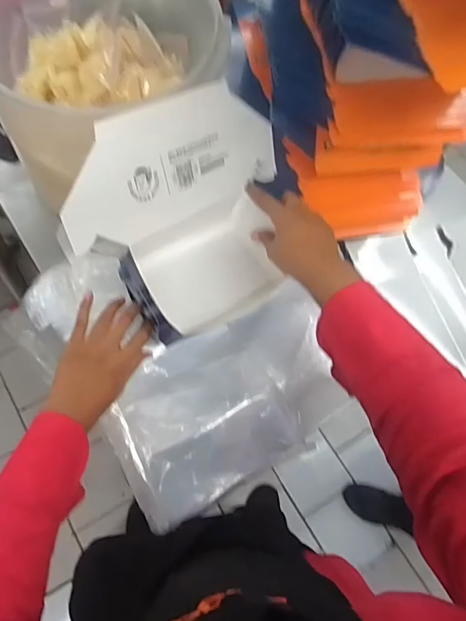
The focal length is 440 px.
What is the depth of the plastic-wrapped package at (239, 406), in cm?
57.2
